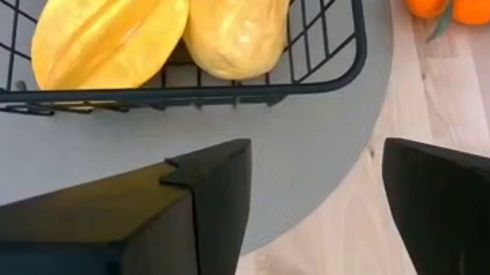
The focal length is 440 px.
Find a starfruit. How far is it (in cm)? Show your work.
Position in the image: (115, 15)
Endpoints: (39, 24), (187, 21)
Span in pixels = √((187 − 39)² + (24 − 21)²) = 148 px
True span ≈ 8.6 cm
Depth = focal length × true span ÷ span in pixels = 440 × 8.6 ÷ 148 = 25.6 cm
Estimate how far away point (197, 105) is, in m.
0.335
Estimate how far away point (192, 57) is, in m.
0.307
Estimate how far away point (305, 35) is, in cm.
36.2
